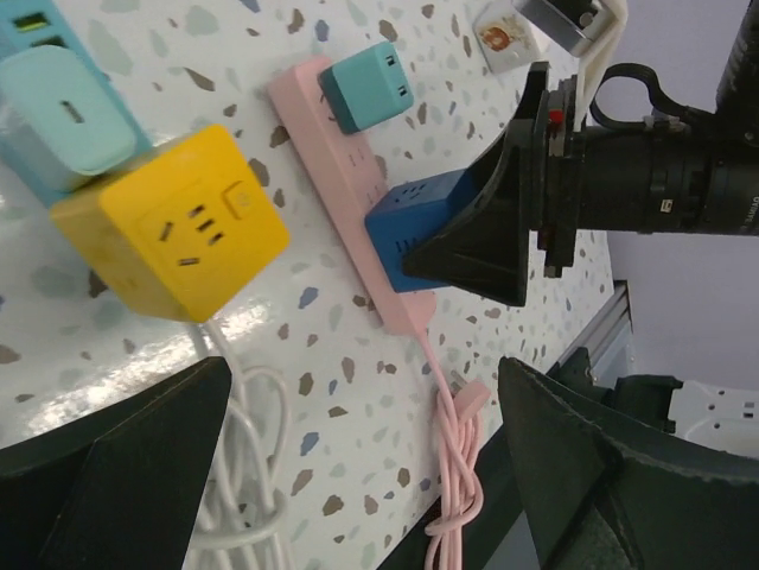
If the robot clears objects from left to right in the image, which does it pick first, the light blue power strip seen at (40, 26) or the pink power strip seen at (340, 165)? the light blue power strip
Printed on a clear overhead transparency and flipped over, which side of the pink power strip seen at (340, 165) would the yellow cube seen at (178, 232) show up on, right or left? right
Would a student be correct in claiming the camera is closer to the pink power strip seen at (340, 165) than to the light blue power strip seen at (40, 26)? no
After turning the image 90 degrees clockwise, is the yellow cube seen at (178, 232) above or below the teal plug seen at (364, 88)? above
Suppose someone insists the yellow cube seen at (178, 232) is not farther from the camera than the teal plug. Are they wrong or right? right
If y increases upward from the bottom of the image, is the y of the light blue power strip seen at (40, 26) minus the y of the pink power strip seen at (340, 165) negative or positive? positive
